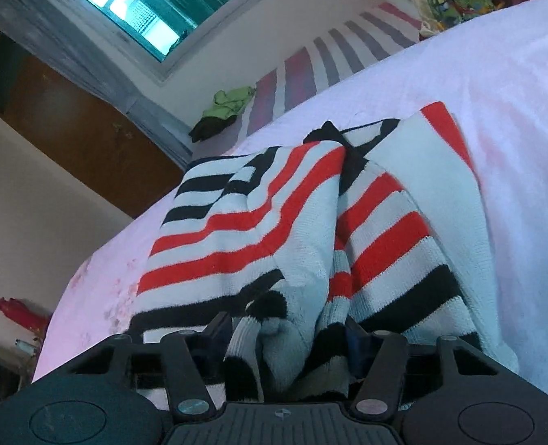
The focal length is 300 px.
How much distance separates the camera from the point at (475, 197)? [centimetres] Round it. 14 centimetres.
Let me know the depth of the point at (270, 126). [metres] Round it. 0.40 metres.
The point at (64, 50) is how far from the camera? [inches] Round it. 52 inches.
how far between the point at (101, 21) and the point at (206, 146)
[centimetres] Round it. 118 centimetres.
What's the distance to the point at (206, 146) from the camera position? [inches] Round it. 59 inches.
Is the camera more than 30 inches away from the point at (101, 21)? Yes.
